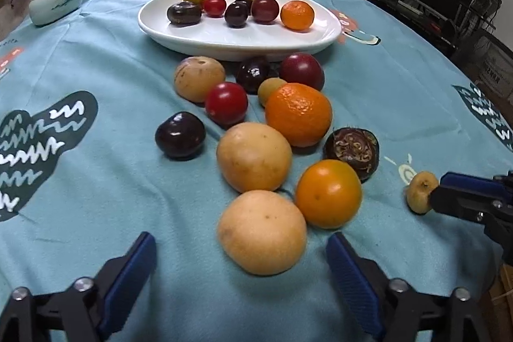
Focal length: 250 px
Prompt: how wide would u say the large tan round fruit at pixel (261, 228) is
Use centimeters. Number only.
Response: 4.3

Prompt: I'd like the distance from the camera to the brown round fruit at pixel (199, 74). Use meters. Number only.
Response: 0.177

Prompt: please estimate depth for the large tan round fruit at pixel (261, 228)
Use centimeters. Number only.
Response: 11.1

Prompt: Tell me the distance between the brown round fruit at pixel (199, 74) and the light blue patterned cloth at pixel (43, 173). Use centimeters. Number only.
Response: 14.6

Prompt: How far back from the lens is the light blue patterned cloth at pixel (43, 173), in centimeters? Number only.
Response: 14.9

